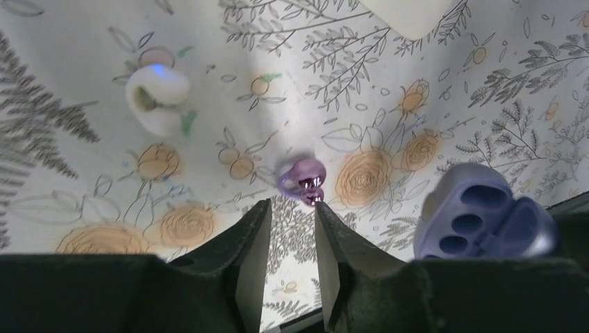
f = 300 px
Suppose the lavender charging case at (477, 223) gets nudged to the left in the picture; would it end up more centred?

Yes.

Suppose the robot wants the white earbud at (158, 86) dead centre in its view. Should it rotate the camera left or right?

Left.

